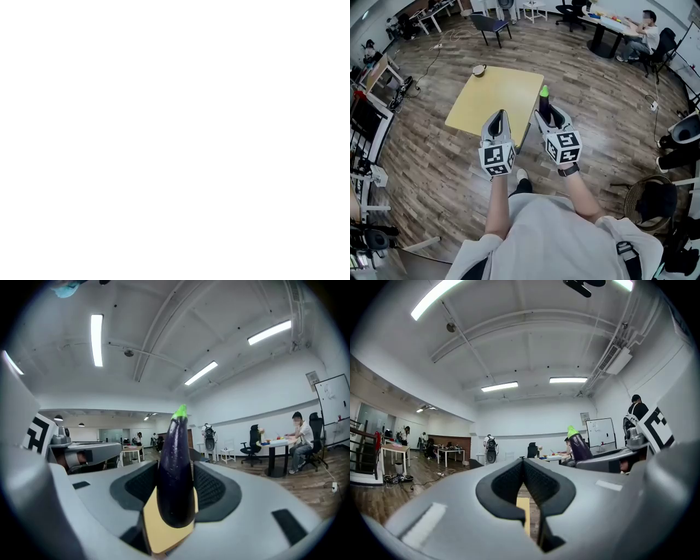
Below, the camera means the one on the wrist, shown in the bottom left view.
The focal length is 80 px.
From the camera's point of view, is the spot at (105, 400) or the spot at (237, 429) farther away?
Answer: I'd go with the spot at (237, 429).
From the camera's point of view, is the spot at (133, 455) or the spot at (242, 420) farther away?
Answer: I'd go with the spot at (133, 455).
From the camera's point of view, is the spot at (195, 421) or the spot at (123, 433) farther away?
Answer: I'd go with the spot at (123, 433).
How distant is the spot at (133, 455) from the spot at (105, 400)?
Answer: Roughly 3.49 meters.
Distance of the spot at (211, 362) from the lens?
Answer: Roughly 1.88 meters from the viewpoint.
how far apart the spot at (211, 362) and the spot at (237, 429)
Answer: Somewhere around 2.65 meters.
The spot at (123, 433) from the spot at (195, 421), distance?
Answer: approx 5.96 meters
